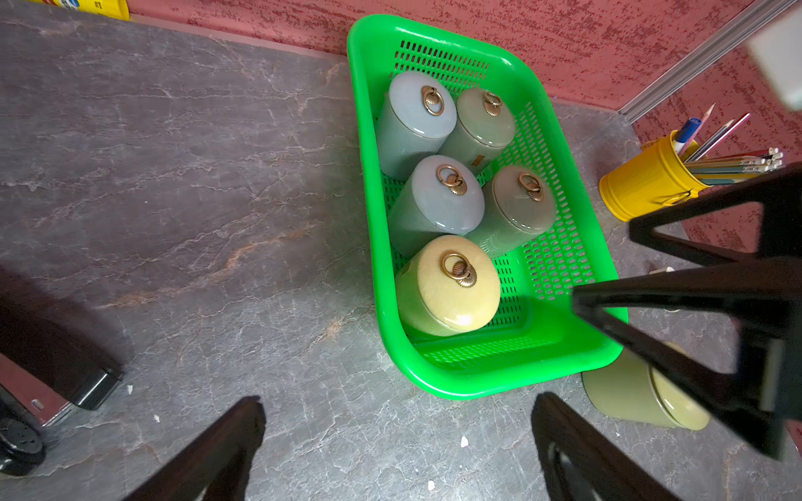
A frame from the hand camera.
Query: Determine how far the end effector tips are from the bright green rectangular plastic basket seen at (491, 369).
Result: Approximately 14.7 centimetres.
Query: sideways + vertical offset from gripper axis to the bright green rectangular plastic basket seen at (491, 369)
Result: It's 7.3 centimetres right and 8.8 centimetres down in the gripper's frame.
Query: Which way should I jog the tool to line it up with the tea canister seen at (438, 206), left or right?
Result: Pretty sure it's right.
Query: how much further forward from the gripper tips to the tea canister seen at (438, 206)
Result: Around 18.1 centimetres forward.
